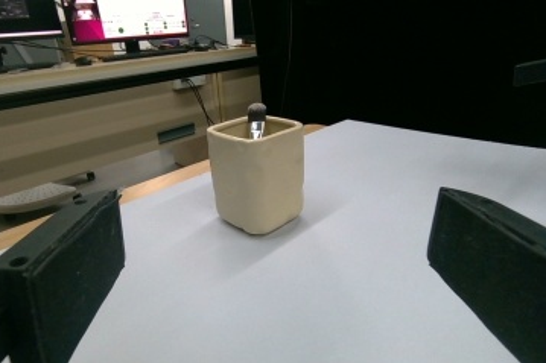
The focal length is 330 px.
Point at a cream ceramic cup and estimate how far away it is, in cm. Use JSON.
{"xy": [256, 164], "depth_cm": 30.7}
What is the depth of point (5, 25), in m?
1.42
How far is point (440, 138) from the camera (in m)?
0.57
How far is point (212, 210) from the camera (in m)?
0.41
